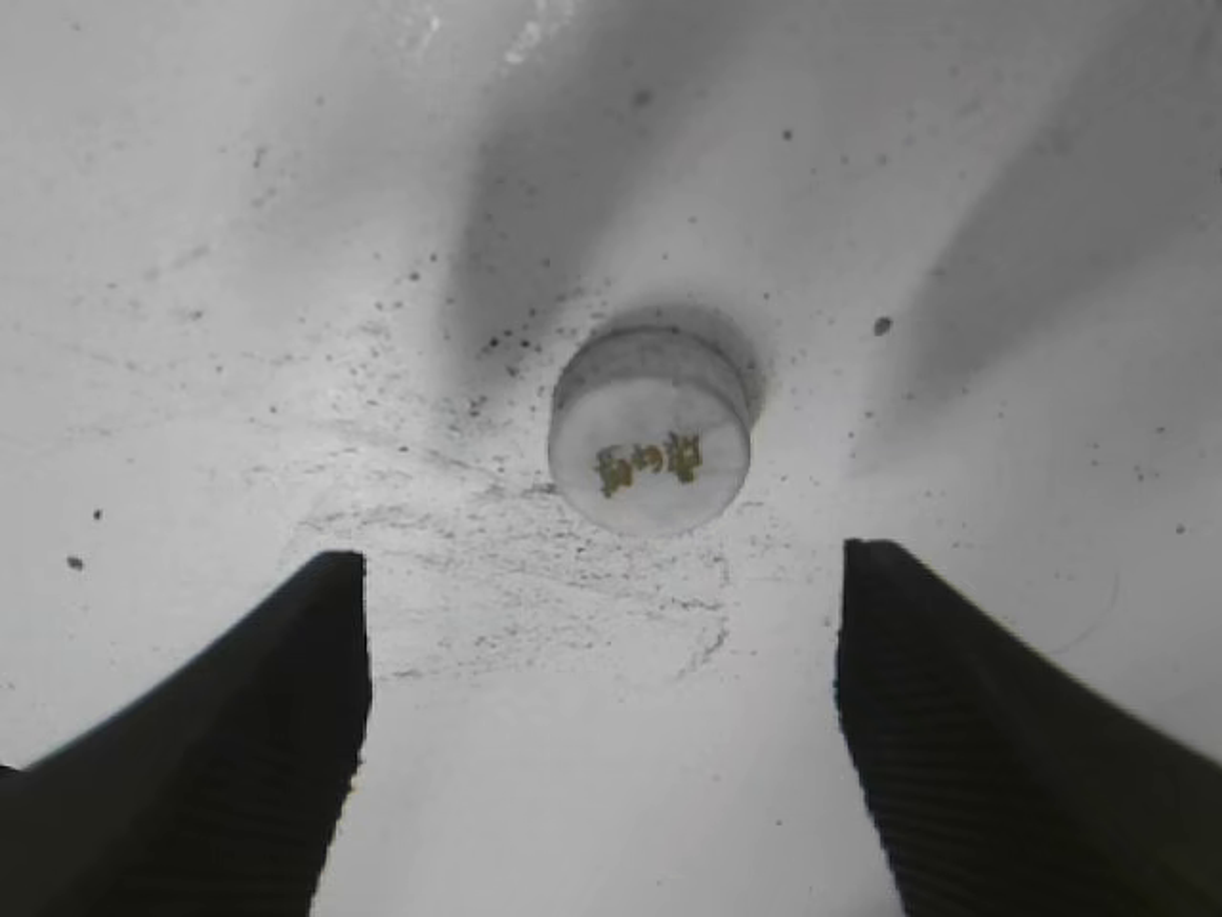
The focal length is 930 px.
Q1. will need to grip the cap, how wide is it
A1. 2.8 cm

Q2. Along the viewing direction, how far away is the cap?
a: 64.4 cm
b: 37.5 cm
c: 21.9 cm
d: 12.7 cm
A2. d

